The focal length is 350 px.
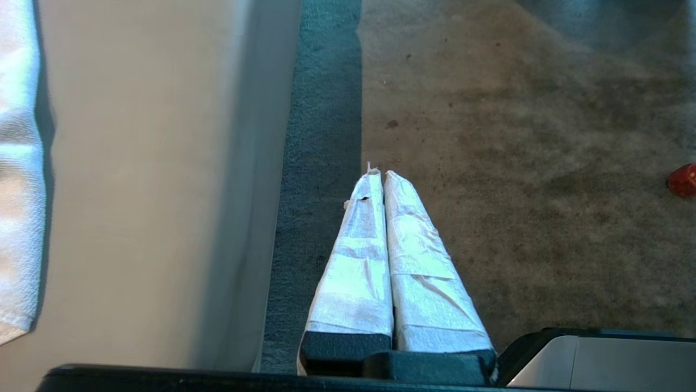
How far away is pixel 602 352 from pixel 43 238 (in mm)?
540

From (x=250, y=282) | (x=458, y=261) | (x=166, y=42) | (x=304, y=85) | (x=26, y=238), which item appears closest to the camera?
(x=26, y=238)

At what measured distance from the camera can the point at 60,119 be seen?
275mm

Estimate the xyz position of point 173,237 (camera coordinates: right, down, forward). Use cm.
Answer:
(-13.0, 2.6, 25.9)

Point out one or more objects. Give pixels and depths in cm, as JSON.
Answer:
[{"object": "sofa", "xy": [147, 164], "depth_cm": 27.0}]

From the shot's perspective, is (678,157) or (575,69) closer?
(678,157)

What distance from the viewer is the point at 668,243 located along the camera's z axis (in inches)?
26.69

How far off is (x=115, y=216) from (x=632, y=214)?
86.2cm

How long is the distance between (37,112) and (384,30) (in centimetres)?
76.0

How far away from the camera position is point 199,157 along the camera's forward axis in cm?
28.1

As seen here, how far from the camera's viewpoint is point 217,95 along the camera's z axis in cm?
30.0

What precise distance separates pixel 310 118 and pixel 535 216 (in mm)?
514

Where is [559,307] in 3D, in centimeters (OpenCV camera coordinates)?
(39.0, 19.4, 64.5)

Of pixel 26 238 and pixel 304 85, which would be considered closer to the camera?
pixel 26 238

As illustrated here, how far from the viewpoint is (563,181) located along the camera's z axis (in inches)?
28.45

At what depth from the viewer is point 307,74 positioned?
2.694ft

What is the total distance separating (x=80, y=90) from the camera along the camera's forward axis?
283 mm

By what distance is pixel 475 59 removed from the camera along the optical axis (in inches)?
32.55
